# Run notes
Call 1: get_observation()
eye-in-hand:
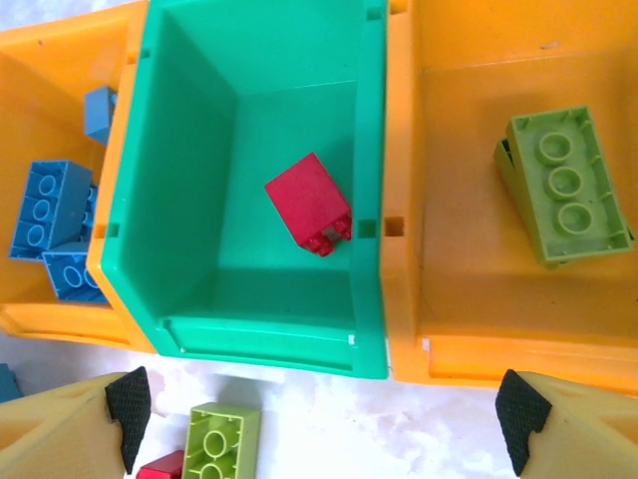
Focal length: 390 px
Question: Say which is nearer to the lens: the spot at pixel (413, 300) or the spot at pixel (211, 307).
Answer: spot at pixel (413, 300)

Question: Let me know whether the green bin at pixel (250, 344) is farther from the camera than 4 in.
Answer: Yep.

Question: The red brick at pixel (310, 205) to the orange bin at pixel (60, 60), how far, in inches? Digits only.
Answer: 7.3

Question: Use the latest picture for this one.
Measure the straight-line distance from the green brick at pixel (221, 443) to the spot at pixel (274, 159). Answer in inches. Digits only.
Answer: 6.4

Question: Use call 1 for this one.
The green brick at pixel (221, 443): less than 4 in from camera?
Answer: Nope.

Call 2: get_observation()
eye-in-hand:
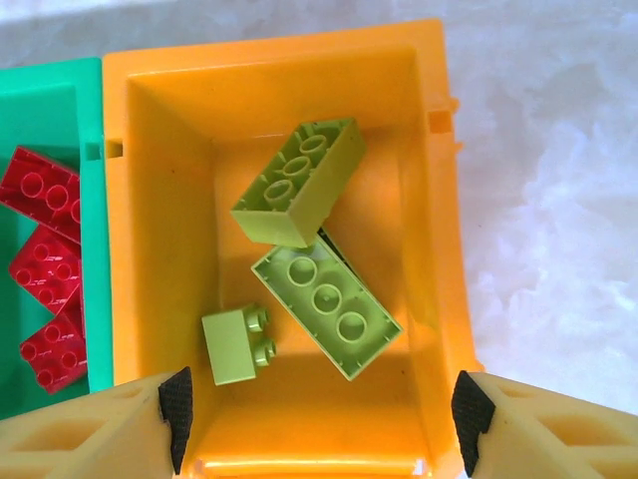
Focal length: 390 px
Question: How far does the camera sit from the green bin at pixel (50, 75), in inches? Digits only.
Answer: 5.7

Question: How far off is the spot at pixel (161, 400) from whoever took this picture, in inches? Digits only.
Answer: 3.2

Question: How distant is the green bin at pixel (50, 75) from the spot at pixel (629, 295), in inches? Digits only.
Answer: 10.6

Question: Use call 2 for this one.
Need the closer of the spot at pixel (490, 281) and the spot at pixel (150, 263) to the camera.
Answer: spot at pixel (150, 263)

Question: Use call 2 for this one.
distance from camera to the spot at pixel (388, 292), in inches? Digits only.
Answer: 7.9

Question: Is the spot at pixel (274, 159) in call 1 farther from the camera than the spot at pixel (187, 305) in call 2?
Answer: Yep.

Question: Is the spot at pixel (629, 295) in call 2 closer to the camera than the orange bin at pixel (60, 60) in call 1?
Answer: Yep.

